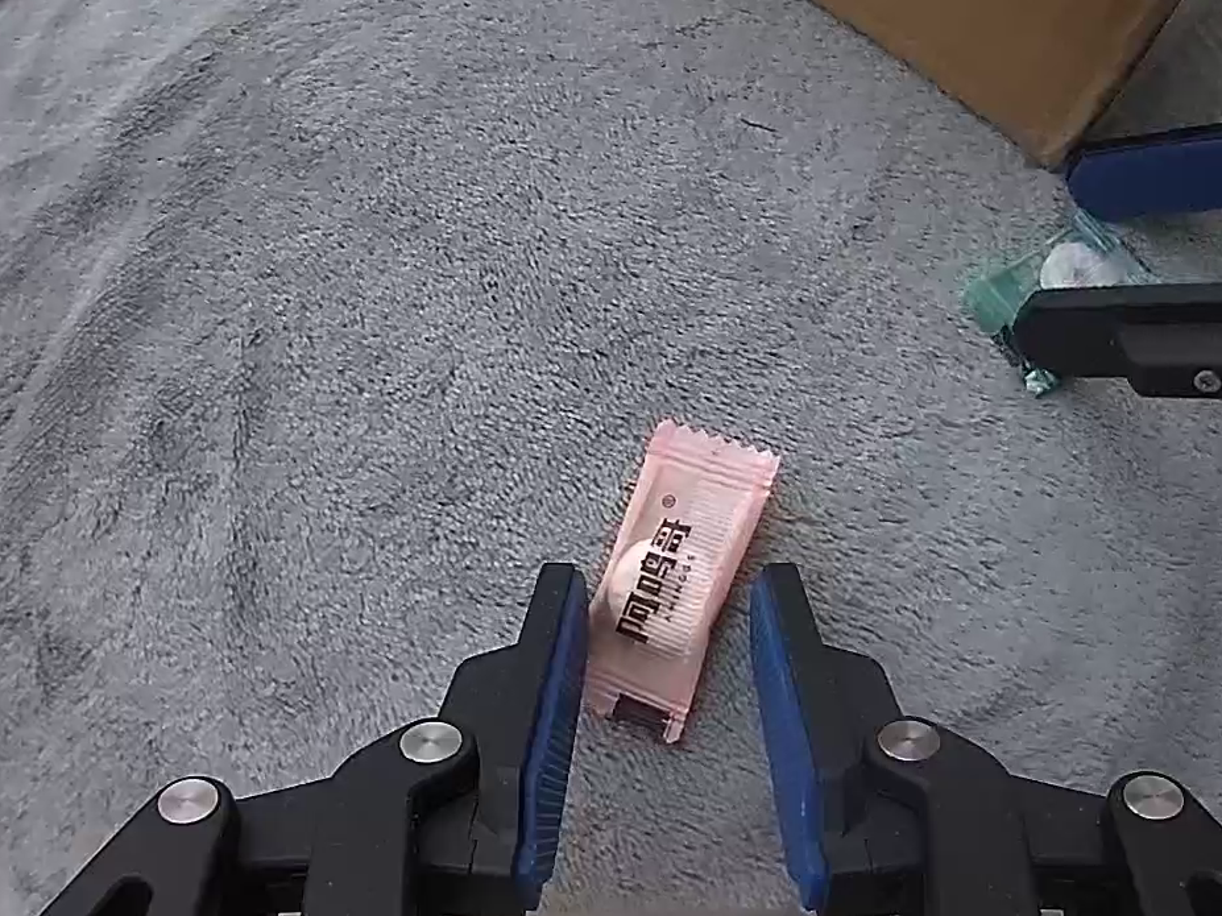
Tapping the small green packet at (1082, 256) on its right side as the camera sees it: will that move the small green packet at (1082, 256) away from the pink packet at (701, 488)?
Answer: no
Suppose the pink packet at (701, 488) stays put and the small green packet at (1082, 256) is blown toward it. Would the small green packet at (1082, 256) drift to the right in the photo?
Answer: no
